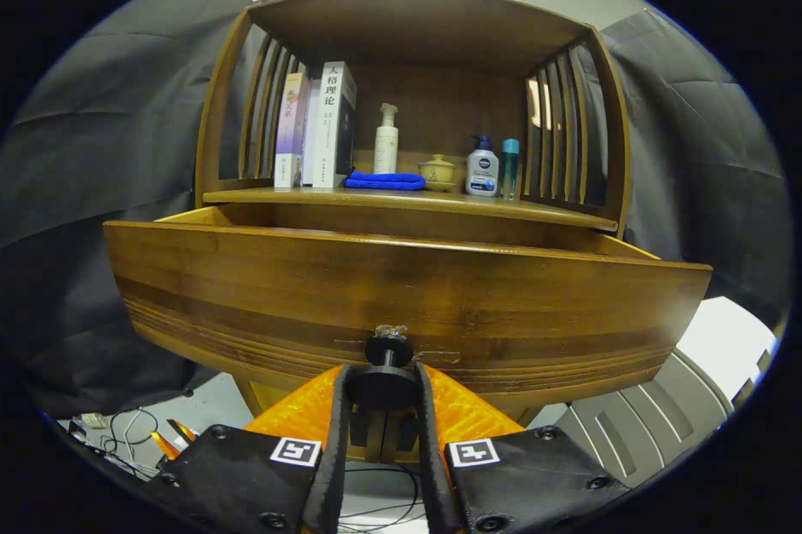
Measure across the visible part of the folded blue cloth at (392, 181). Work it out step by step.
Real span ≈ 13.4 cm
Opposite edges: (346, 179), (424, 183)
Apparent span = √((424 - 346)² + (183 - 179)²) = 78 px
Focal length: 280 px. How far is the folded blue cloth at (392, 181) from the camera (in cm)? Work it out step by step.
Distance = focal length × real span / apparent span = 280 × 13.4 / 78 = 48.1 cm
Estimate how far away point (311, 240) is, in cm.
14.1
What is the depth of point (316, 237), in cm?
14.1
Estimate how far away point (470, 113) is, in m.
0.549
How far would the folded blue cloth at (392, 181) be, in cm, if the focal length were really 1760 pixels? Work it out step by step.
Distance = focal length × real span / apparent span = 1760 × 13.4 / 78 = 302.4 cm
